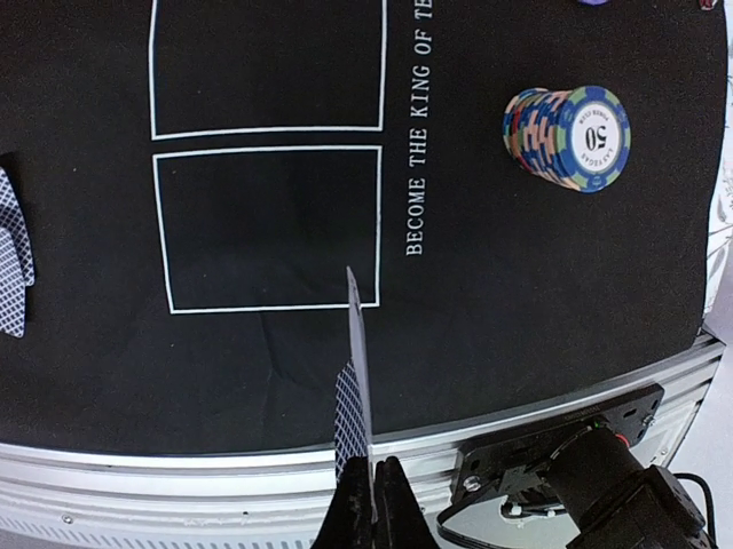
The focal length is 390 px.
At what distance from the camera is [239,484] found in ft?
0.692

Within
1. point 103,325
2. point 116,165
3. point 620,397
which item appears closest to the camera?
point 116,165

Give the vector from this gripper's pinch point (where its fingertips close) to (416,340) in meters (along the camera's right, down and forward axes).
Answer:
(0.022, -0.019, 0.096)

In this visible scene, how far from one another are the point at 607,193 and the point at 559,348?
0.311 ft

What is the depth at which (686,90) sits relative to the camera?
17.2 centimetres

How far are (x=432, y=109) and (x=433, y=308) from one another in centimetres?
9.2

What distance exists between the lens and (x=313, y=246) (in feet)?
0.544

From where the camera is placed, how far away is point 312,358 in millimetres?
181

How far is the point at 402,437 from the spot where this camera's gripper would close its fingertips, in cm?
13.6

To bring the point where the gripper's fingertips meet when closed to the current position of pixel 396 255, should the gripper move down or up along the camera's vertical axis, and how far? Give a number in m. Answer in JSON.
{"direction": "up", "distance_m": 0.060}

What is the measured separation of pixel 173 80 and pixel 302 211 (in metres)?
0.078

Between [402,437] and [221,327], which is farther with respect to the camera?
[402,437]

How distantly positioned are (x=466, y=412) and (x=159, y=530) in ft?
0.787

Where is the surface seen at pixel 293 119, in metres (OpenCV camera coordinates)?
(-0.030, -0.061, 0.145)

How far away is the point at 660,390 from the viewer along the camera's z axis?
26.0 cm

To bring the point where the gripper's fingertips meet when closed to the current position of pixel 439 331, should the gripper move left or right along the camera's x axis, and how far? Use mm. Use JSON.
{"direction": "right", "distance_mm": 34}

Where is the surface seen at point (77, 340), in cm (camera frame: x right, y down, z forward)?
(-14.7, 3.4, 15.7)

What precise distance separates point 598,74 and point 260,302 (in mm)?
203

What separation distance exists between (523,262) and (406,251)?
0.064m

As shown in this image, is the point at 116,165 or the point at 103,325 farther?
the point at 103,325

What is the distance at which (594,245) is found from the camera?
19.4 cm

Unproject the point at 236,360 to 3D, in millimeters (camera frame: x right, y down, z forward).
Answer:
(-62, 42, 174)

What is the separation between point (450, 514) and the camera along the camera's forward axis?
24.7cm

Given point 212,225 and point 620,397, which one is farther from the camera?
point 620,397

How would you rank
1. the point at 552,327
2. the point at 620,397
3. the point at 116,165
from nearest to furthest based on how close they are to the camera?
the point at 116,165 → the point at 552,327 → the point at 620,397

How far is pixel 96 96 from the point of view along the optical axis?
124mm

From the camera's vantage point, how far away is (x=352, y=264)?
0.563 ft
